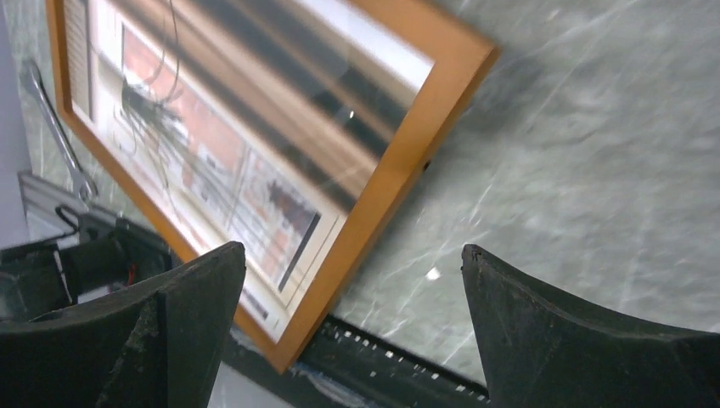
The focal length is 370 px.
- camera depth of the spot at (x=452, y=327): 27.6 cm
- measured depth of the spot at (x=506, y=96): 22.4 cm
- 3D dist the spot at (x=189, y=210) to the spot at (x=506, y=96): 31.0 cm
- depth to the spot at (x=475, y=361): 27.2 cm
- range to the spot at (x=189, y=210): 37.0 cm
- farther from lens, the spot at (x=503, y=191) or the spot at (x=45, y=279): the spot at (x=45, y=279)
